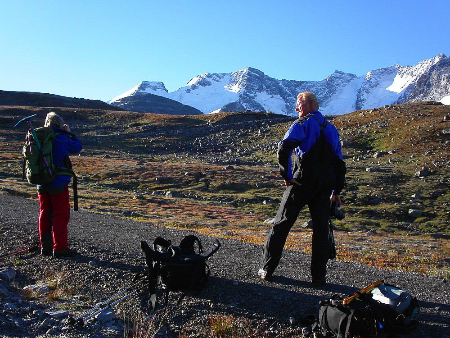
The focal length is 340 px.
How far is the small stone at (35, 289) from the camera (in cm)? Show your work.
Endpoints: (21, 291), (49, 287)
True size ~ 33.9 cm
Size in the image = sqrt((49 - 21)**2 + (291 - 287)**2) = 28 px
Distance = focal length * true size / size in the image = 340 * 33.9 / 28 = 411.6 cm
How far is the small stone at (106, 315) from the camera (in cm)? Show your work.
Endpoints: (97, 320), (114, 311)
True size ~ 19.7 cm
Size in the image = sqrt((114 - 97)**2 + (320 - 311)**2) = 19 px
Distance = focal length * true size / size in the image = 340 * 19.7 / 19 = 352.5 cm
